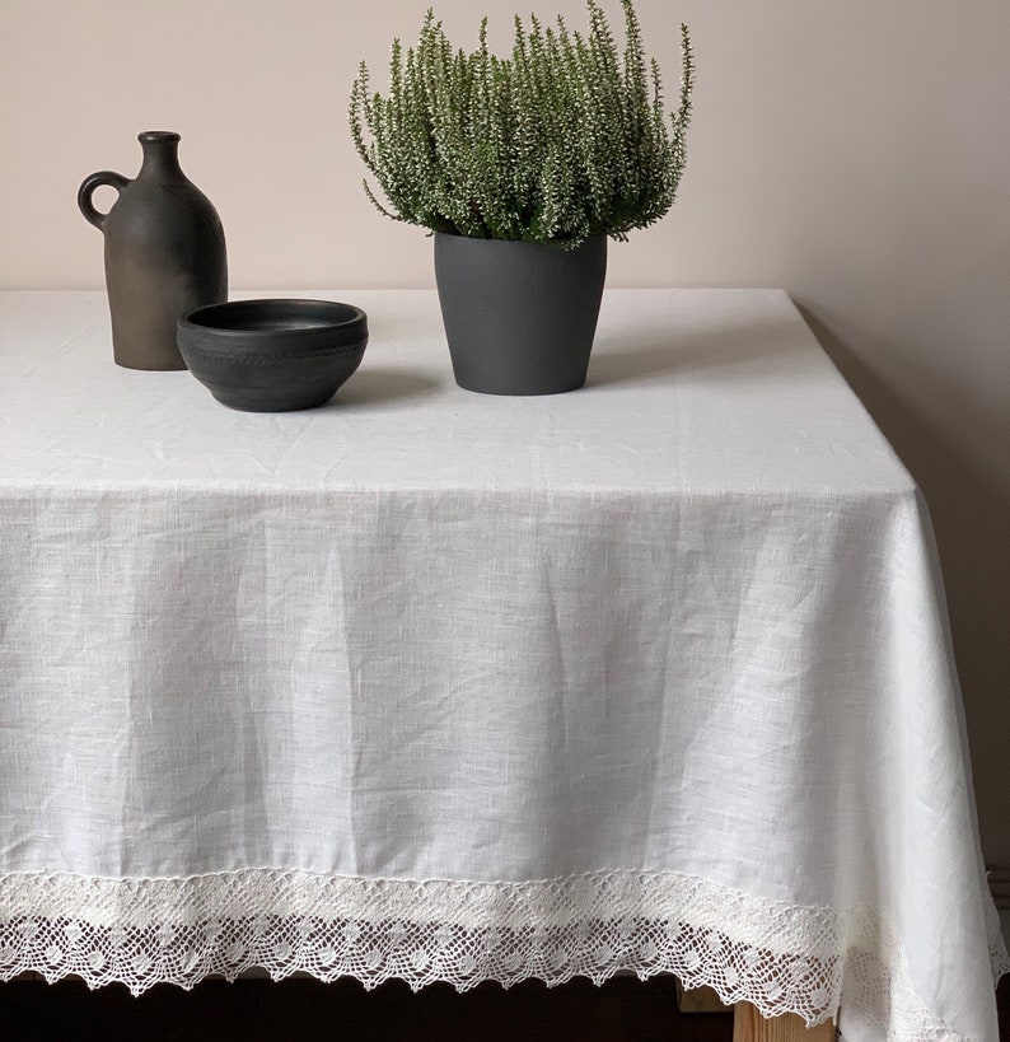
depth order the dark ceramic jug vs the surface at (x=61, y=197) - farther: surface at (x=61, y=197)
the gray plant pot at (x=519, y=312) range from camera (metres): 1.62
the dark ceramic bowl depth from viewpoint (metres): 1.55
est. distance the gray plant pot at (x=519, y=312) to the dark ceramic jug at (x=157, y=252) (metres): 0.33
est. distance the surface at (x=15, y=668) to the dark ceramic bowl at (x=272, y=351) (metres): 0.32
